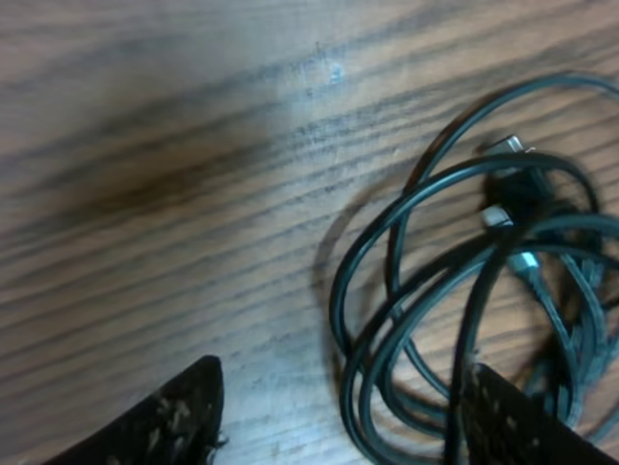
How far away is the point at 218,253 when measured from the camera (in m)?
0.144

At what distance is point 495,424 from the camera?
74 mm

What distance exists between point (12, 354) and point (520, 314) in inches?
7.24

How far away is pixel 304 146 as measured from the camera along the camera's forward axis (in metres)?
0.141

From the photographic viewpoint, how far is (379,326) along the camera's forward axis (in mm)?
150

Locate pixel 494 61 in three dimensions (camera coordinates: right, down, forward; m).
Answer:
(0.067, -0.062, 0.145)

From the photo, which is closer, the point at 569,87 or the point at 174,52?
the point at 174,52

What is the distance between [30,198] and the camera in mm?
132

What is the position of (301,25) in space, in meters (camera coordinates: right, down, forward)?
(-0.002, -0.066, 0.134)

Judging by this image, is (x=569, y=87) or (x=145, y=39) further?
(x=569, y=87)

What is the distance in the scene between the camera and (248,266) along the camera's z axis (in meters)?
0.146

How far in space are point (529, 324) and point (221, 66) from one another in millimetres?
156

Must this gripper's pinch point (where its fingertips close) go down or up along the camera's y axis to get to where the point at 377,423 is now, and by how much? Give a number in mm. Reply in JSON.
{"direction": "down", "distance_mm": 43}

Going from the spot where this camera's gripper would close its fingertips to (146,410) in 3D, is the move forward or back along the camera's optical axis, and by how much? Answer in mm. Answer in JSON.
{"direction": "back", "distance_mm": 25}

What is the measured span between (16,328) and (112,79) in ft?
0.272

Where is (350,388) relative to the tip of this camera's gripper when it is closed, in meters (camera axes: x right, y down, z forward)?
(0.007, 0.024, 0.059)

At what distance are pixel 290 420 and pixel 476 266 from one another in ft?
0.296

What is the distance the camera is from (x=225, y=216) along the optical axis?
0.142 m

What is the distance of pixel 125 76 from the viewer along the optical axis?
0.424 ft

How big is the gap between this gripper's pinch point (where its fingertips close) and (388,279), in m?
0.063

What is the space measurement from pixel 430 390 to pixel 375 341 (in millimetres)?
36

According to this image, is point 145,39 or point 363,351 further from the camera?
point 363,351

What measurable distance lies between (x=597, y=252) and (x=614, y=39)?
83mm

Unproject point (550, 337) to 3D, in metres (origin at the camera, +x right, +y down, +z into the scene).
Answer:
(0.105, 0.046, 0.173)

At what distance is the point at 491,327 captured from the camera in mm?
167
